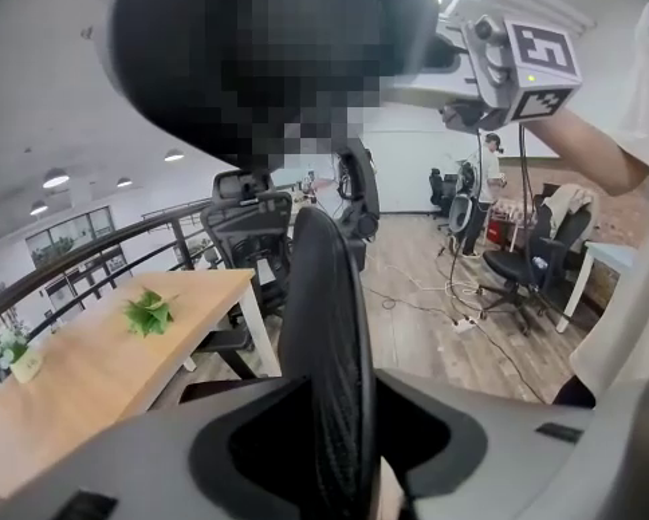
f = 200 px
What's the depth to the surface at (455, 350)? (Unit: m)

1.11 meters

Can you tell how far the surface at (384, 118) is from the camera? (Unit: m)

4.28 meters

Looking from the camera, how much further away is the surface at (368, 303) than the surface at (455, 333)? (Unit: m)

0.50 meters

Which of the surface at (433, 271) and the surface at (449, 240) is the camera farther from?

the surface at (449, 240)

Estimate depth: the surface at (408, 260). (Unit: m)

2.47 meters

